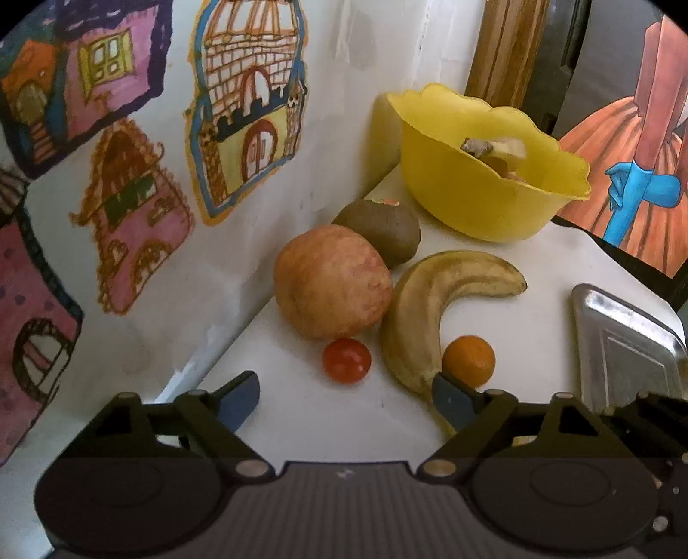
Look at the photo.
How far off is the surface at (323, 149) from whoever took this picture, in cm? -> 20 cm
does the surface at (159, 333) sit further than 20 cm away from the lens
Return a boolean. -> false
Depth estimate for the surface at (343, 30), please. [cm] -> 15 cm
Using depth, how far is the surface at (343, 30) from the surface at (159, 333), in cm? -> 20 cm
